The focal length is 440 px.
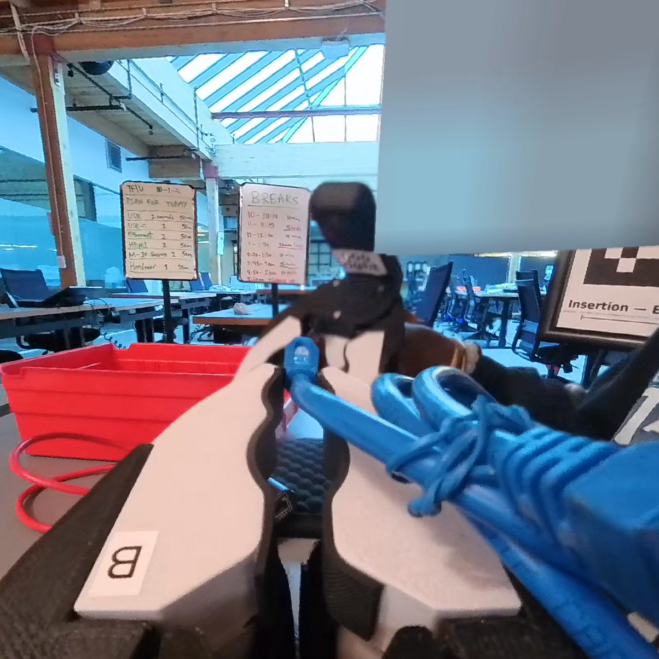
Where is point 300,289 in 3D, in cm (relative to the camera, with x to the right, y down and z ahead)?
(-21.5, -22.8, 310.2)

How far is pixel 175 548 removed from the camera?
0.213 ft

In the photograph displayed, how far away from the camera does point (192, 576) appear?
0.060 m

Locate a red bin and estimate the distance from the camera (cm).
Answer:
[116, 389], 42.2 cm

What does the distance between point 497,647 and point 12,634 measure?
65 mm

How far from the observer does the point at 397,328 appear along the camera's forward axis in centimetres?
32.6

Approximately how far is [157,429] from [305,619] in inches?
10.63

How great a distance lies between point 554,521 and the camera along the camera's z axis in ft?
0.176

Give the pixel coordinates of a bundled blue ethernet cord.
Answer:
(449, 439)

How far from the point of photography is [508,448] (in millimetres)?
62

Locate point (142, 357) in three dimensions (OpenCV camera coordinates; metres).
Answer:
(-0.281, 0.047, 0.638)

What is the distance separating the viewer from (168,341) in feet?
5.500

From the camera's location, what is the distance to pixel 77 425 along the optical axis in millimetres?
436

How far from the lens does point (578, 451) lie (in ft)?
0.185

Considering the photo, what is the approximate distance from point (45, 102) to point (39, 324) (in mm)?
2911

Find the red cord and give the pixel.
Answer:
(44, 481)

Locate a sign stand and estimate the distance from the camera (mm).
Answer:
(617, 297), 667 mm
